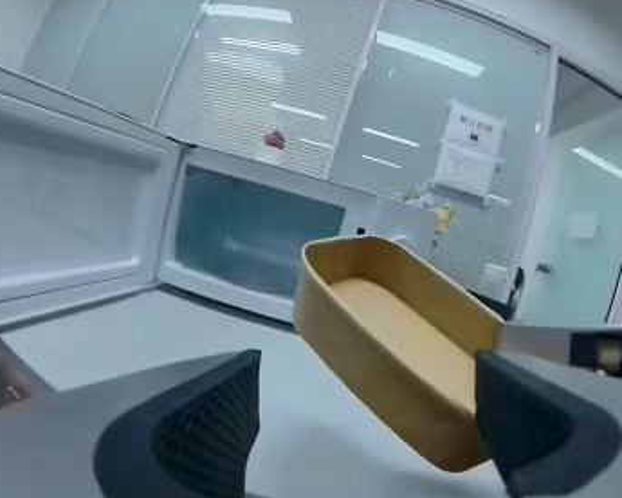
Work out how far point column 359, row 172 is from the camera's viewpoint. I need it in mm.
1301 millimeters
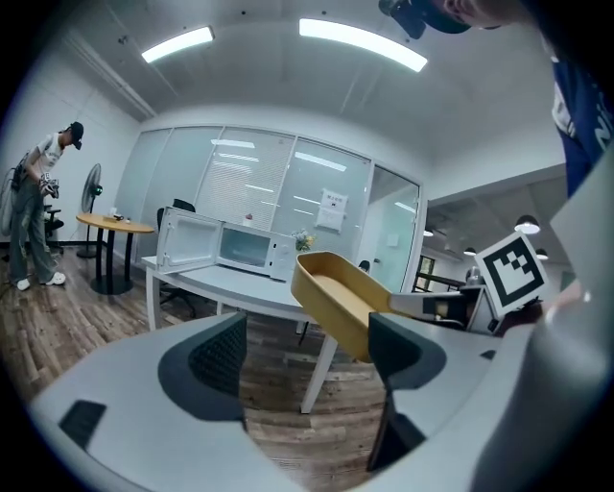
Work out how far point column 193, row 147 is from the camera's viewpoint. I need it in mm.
1548 millimeters
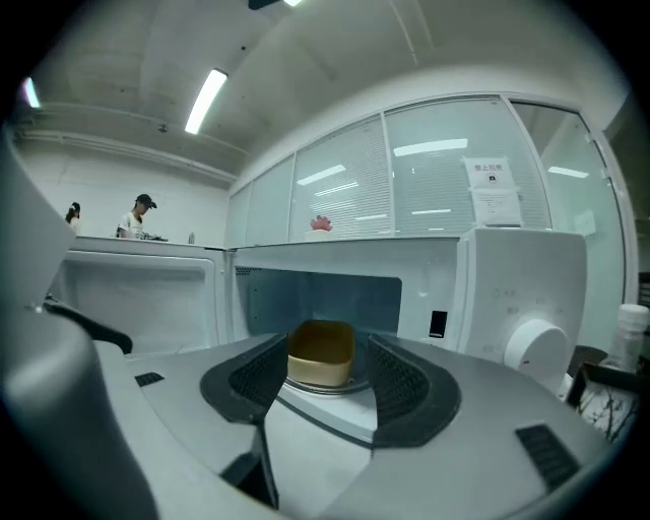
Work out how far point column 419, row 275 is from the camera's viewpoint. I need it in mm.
109 millimeters
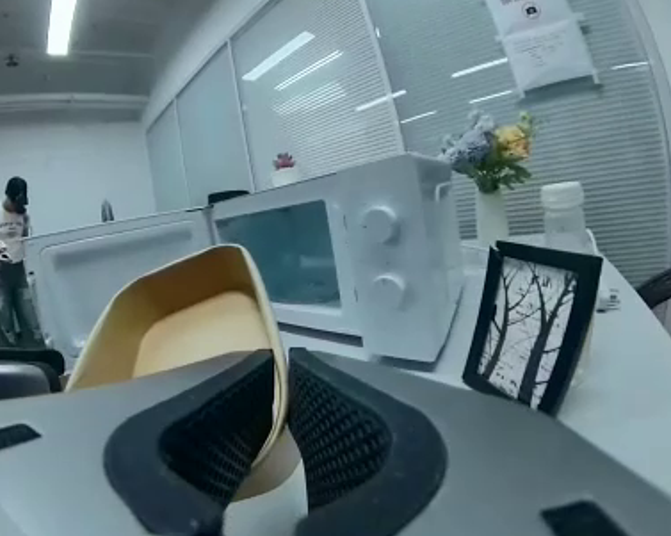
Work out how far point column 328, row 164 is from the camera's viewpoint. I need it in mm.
1396 millimeters
